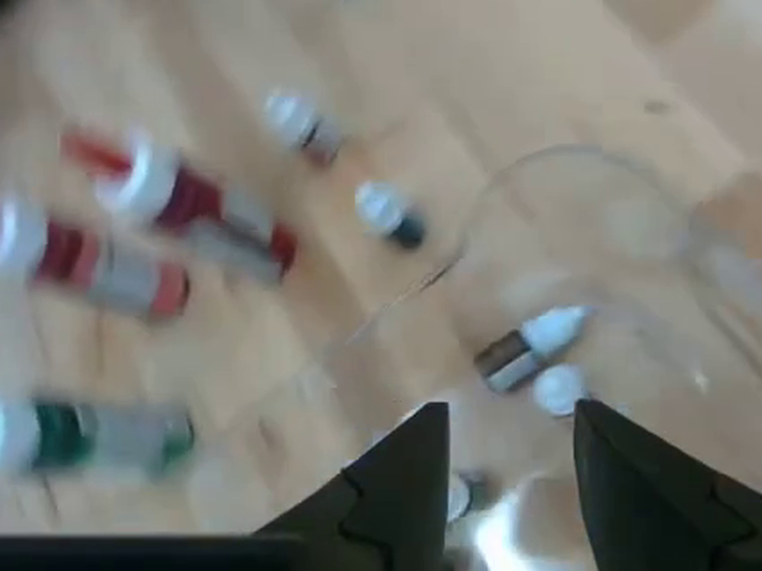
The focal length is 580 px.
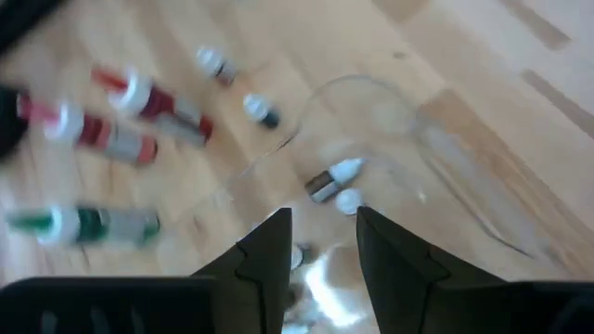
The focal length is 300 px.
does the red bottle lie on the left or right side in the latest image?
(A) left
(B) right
A
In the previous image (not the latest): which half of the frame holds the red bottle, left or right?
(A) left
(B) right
A
